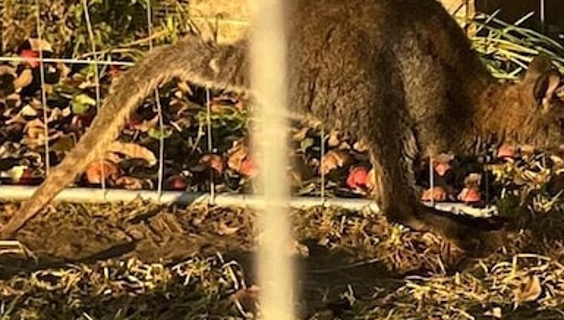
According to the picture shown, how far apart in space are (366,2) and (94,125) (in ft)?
2.92

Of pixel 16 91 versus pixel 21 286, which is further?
pixel 16 91

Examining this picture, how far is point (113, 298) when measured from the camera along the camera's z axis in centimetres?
469

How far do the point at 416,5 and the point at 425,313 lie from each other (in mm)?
967

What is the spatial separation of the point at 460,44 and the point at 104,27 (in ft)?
6.71

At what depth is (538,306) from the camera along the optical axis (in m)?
4.58

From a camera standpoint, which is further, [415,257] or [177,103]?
[177,103]

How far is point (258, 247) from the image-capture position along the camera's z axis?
513 centimetres

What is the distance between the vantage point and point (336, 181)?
18.6 ft

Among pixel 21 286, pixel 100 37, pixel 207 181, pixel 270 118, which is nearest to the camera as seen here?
pixel 270 118

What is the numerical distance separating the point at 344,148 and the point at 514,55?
77cm

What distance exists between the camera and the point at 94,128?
5193 millimetres

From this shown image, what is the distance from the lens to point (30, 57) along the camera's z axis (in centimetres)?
641

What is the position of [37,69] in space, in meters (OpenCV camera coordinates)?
(-0.91, -0.34, 6.65)

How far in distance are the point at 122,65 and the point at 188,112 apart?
32 centimetres

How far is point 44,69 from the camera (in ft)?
22.0

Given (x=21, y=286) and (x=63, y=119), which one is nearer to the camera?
(x=21, y=286)

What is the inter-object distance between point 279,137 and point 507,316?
2377 mm

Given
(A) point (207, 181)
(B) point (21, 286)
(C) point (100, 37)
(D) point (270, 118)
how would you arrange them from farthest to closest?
(C) point (100, 37) → (A) point (207, 181) → (B) point (21, 286) → (D) point (270, 118)

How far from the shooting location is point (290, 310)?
2467 millimetres

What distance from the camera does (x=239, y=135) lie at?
6.06 m

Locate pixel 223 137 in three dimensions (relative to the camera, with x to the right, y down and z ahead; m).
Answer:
(-0.20, -0.08, 6.05)

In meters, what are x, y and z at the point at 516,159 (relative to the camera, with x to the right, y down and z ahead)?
(0.76, 0.00, 5.74)
